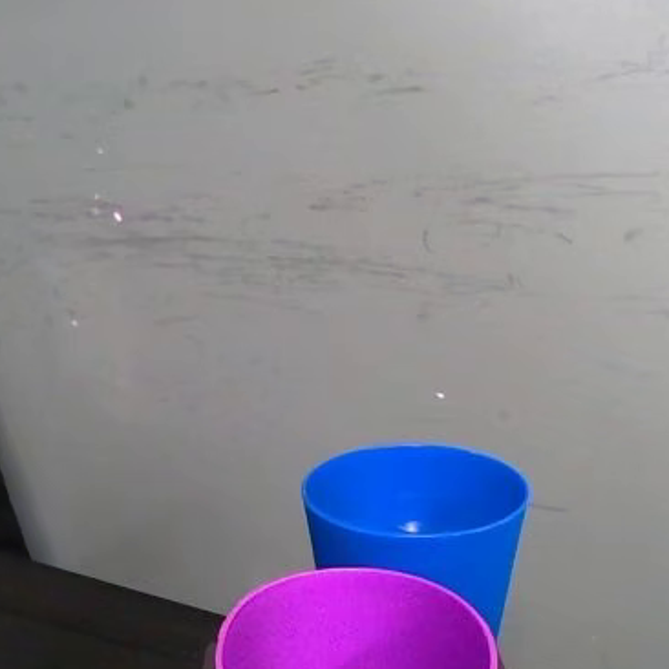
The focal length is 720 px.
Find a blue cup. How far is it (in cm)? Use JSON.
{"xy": [435, 512], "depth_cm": 22.8}
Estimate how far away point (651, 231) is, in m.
0.474
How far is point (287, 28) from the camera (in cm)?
53.1
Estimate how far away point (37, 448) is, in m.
0.887
